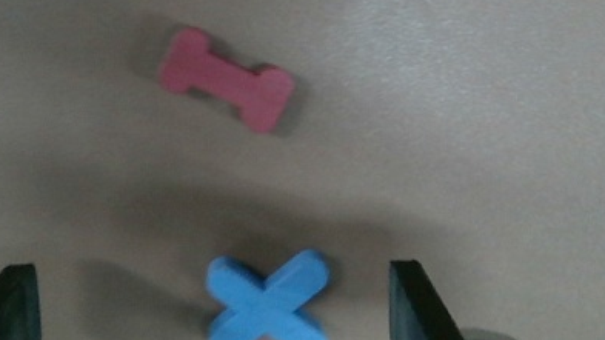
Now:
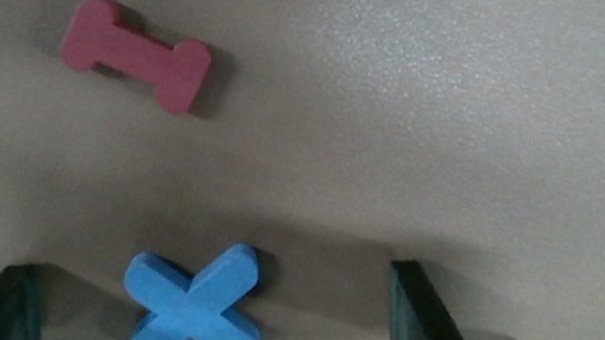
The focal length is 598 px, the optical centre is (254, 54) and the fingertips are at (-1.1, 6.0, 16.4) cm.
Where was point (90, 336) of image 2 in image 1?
[166, 330]
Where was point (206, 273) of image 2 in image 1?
[280, 275]
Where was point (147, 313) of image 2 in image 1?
[224, 310]
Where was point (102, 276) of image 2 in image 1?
[183, 275]
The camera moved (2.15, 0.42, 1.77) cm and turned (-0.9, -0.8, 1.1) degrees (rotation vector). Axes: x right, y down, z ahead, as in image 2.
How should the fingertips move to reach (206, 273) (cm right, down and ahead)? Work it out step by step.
Match in image 1: (280, 275)
Lens distortion: small
Without the rotation = (280, 275) rotated by (0.9, 0.8, -1.1) degrees = (292, 264)
Disparity in x = 292 - 206 = 86 px
Pixels from centre = 292 - 254 = 38 px
Depth = (focal length * move right - pixels from centre * move ahead) / disparity = (598 * 2.15 - 38 * 1.77) / 86 = (1285.7 - 67.26) / 86 = 1218.44 / 86 = 14.2 cm
Right of the camera = (x - centre x) * depth / focal length = (206 - 254) * 14.2 / 598 = -1.1 cm
Down from the camera = (y - centre y) * depth / focal length = (273 - 54) * 14.2 / 598 = 5.2 cm
From the fingertips = (right, down, depth) - fingertips = (-1.1, 5.2, 14.2) - (-1.1, 6.0, 16.4) = (0.0, -0.8, -2.2) cm
Would the fingertips close on that exact spot? maybe
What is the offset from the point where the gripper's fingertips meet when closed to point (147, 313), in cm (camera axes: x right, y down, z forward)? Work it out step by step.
Match in image 1: (224, 310)
Lens distortion: small
Without the rotation = (224, 310) rotated by (0.9, 0.8, -1.1) degrees = (237, 299)
Disparity in x = 237 - 147 = 90 px
Pixels from centre = 237 - 254 = -17 px
Depth = (focal length * move right - pixels from centre * move ahead) / disparity = (598 * 2.15 - (-17) * 1.77) / 90 = (1285.7 - (-30.09)) / 90 = 1315.79 / 90 = 14.6 cm
Right of the camera = (x - centre x) * depth / focal length = (147 - 254) * 14.6 / 598 = -2.6 cm
Down from the camera = (y - centre y) * depth / focal length = (313 - 54) * 14.6 / 598 = 6.3 cm
From the fingertips = (right, down, depth) - fingertips = (-2.6, 6.3, 14.6) - (-1.1, 6.0, 16.4) = (-1.5, 0.3, -1.8) cm
Would the fingertips close on that exact spot? yes
